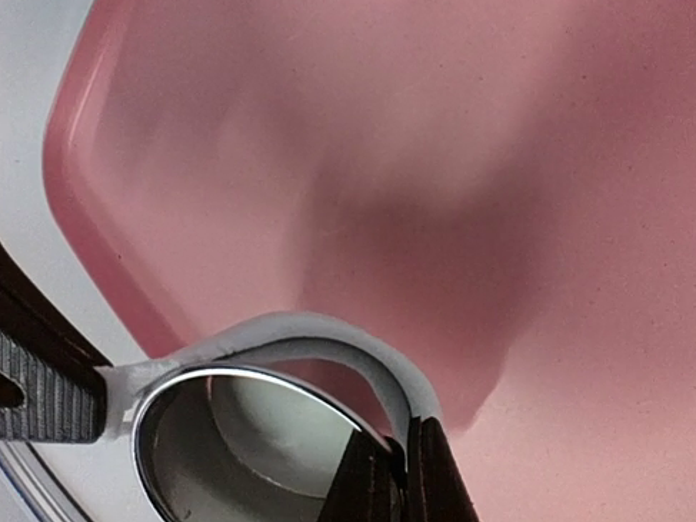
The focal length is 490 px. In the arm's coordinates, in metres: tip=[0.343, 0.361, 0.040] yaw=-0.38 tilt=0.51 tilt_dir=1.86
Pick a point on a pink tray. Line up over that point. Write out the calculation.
Pink tray: pixel (485, 102)
Where the gripper would land: (418, 434)
Offset right in the image ≈ 0.005 m
Offset up in the image ≈ 0.071 m
Image right, in the arm's axes = (cos(yaw), sin(yaw)) = (cos(-0.38), sin(-0.38)) = (0.929, -0.371)
Image up, in the arm's axes = (-sin(yaw), cos(yaw)) = (0.371, 0.929)
Move = offset right * image right + offset up * image up = 0.005 * (0.929, -0.371) + 0.071 * (0.371, 0.929) = (0.031, 0.064) m
New position = tip + move = (0.343, 0.361) + (0.031, 0.064) = (0.374, 0.425) m
Distance to move = sqrt(0.031^2 + 0.064^2) = 0.071 m
Lined up before the move (within 0.02 m)? 0.071 >= 0.02, so no
